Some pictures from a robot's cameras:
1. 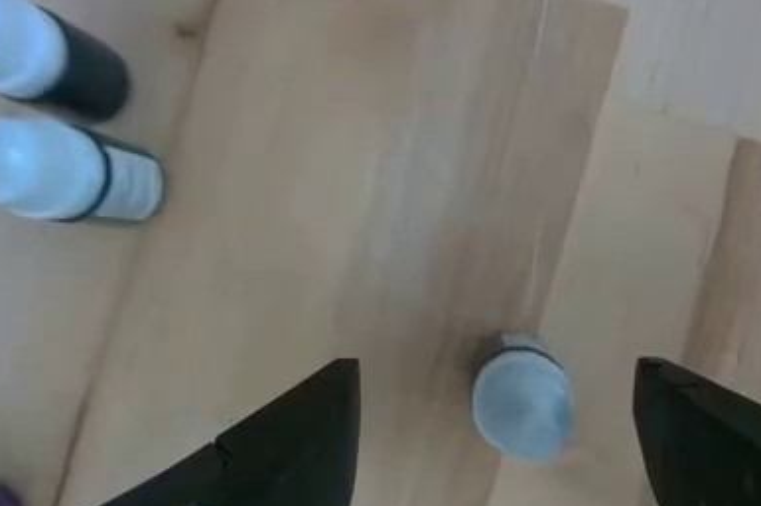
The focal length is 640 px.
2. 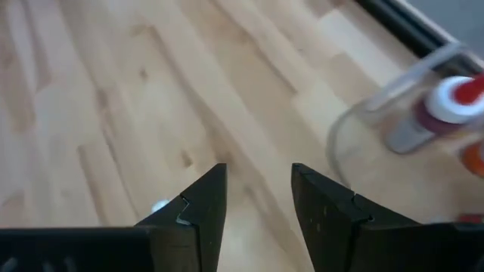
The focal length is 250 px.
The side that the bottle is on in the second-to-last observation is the left.
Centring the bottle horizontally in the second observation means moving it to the left.
